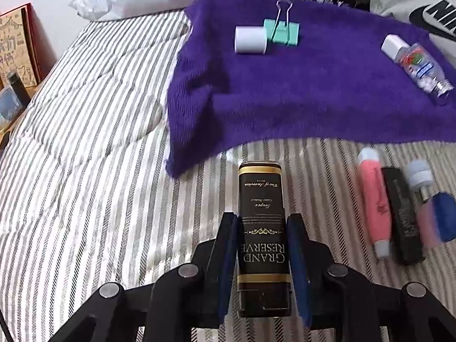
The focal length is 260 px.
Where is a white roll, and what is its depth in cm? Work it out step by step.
Location: (250, 40)
Edges: (234, 39), (267, 40)
Span in the image = √((267 − 234)² + (40 − 39)²) = 33 px
True span ≈ 3.3 cm
Depth = focal length × true span / span in the image = 260 × 3.3 / 33 = 26.0 cm
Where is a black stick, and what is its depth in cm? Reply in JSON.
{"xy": [403, 217], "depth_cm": 16.5}
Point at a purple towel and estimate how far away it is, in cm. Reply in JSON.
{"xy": [329, 89], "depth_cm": 24.4}
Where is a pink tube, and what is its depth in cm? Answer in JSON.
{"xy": [374, 204], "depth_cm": 17.1}
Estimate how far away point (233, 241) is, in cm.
10.0
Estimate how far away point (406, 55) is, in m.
0.280
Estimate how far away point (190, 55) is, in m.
0.197
